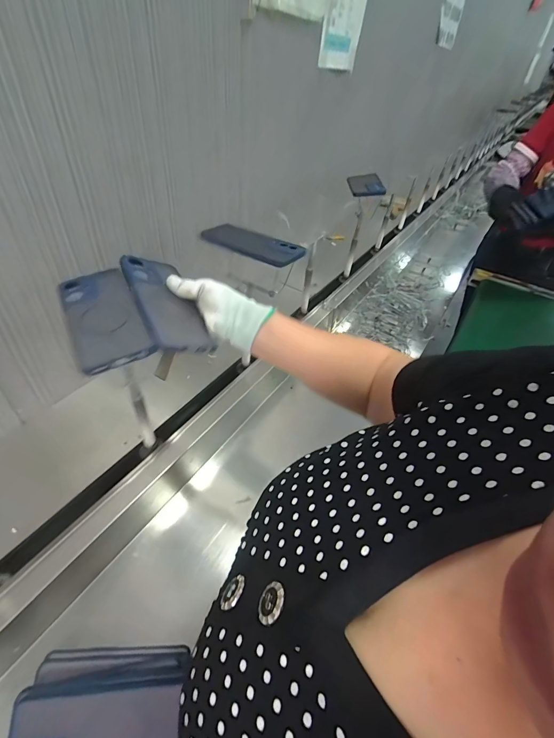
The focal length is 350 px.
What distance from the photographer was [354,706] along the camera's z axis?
176 mm

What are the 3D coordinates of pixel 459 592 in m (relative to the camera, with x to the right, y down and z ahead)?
(0.091, 0.111, 0.176)

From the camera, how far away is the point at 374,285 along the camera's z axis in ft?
3.619

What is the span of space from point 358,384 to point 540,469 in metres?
0.255

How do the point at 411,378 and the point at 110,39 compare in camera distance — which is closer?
the point at 411,378

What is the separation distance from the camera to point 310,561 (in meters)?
0.241

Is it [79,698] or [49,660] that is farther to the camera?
[49,660]

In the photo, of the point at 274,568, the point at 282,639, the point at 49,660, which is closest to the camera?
the point at 282,639

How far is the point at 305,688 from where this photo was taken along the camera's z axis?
0.637 feet

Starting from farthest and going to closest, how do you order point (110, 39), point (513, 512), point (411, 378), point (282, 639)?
point (110, 39)
point (411, 378)
point (282, 639)
point (513, 512)

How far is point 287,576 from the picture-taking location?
0.244m

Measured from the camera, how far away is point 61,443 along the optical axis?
649mm

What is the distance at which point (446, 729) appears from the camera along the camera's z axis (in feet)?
0.495

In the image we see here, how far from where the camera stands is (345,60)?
0.983 metres

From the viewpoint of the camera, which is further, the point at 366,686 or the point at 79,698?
the point at 79,698

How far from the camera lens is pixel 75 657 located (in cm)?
40.8

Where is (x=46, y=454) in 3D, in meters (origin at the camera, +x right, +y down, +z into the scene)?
(-0.411, 0.152, 0.631)

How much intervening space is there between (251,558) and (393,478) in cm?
12.9

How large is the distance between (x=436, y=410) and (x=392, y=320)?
0.820m

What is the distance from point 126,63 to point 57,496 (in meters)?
0.703

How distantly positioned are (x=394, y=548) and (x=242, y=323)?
0.968 ft

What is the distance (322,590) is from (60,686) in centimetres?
34.3

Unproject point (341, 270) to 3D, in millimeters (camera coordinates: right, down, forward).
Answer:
(194, -297, 1068)
